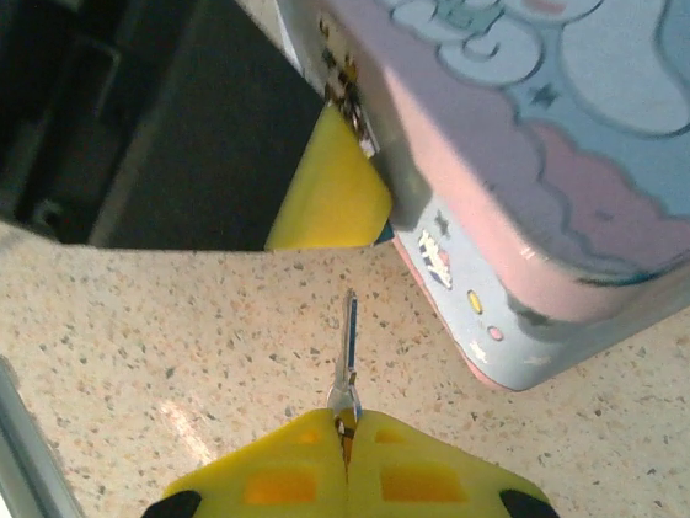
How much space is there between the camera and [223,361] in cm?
20.5

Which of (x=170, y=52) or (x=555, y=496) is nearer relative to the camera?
(x=170, y=52)

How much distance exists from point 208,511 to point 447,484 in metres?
0.033

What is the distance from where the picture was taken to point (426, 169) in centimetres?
10.2

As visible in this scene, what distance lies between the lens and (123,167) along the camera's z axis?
0.094m

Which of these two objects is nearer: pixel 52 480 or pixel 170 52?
pixel 170 52

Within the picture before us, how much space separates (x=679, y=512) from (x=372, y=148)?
145 millimetres

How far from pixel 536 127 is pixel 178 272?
7.21 inches

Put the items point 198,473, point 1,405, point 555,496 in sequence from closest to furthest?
point 198,473 → point 555,496 → point 1,405

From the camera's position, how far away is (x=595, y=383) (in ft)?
0.542

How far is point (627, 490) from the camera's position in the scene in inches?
6.01

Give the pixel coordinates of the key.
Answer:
(348, 347)

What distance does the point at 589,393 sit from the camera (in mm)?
165

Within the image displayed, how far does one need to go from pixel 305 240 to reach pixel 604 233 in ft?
0.204

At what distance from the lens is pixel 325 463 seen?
0.071 meters

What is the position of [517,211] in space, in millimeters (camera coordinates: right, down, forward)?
(28, -8, 78)

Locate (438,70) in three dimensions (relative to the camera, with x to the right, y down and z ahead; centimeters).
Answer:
(1.8, -3.7, 9.5)

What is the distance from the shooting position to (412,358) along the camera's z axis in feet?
0.605

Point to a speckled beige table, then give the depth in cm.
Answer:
(132, 367), 21.6 cm
